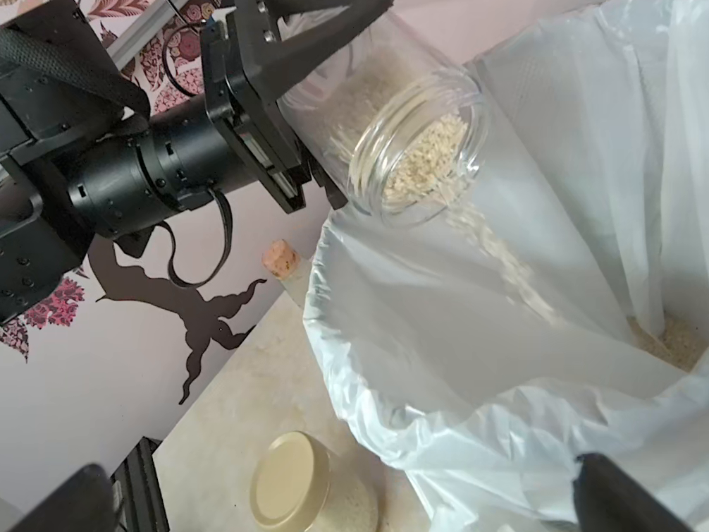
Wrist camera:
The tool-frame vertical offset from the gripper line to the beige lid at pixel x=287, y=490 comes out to 12.0 inches down.
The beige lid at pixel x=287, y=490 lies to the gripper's left.
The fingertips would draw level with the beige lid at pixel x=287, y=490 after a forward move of 8.4 inches.
